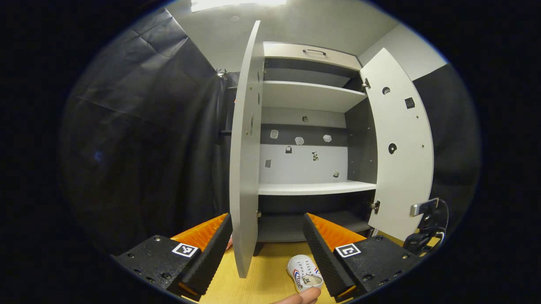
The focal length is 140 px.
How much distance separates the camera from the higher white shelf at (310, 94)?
about 0.561 meters

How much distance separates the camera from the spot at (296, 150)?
about 0.687 meters

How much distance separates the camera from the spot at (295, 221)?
about 0.502 meters

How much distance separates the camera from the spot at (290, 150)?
about 0.687 meters

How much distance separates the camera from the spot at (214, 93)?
about 1.014 meters

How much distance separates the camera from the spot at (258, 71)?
about 0.310 meters

